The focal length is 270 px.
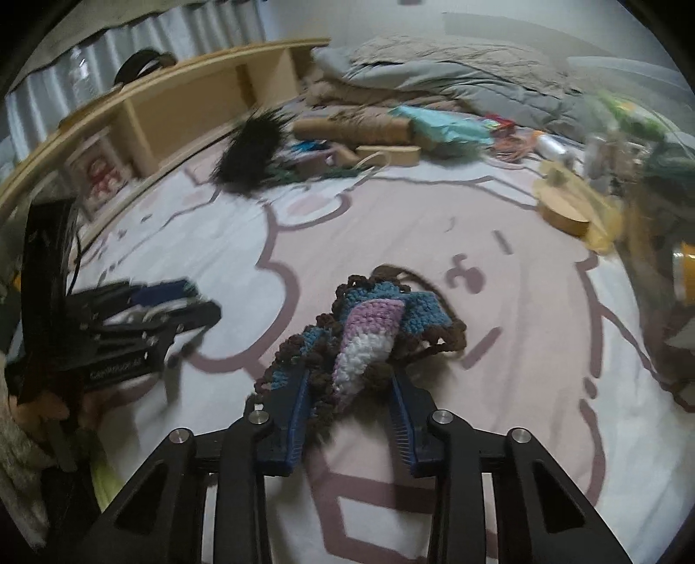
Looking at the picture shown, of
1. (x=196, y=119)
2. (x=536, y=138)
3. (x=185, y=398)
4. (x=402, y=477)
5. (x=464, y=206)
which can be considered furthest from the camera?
(x=196, y=119)

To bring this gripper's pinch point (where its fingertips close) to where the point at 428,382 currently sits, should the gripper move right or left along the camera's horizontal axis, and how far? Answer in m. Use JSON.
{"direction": "right", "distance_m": 0.039}

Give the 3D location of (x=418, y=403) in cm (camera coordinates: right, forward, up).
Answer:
(2.4, 8.6, -3.6)

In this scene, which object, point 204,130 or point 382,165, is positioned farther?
point 204,130

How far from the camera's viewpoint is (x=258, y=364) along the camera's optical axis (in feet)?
0.499

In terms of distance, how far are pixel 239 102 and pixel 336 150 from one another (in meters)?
0.965

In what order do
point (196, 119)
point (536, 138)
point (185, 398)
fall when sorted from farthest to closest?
point (196, 119) > point (536, 138) > point (185, 398)

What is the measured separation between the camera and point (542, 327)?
0.135m

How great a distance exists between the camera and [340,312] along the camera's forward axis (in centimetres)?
13.4

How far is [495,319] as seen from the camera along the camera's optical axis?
0.146 meters

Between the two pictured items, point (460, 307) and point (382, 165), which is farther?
point (382, 165)

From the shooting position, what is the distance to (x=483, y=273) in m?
0.172

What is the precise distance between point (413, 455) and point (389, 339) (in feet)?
0.173

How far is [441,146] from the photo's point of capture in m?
0.312

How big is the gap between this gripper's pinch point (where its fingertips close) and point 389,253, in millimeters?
106

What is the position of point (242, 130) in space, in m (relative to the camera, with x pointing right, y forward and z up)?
(-0.147, 0.293, 0.230)

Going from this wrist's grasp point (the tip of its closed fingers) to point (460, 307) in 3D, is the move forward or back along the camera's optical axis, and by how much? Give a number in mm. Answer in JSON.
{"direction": "forward", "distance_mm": 27}

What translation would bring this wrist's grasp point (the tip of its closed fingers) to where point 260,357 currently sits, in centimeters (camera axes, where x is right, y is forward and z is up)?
(-5.6, 2.7, 0.1)

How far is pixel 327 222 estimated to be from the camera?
0.245 metres

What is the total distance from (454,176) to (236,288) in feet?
0.891

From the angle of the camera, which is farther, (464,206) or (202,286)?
(464,206)

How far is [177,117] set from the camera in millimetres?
649

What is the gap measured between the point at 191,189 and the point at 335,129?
26.0 cm

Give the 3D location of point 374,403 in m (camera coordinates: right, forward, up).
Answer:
(0.012, 0.125, -0.052)

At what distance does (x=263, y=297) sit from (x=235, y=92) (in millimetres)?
1184

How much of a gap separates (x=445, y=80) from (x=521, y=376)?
0.790 metres

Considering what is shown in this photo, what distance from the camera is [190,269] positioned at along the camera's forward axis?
233mm
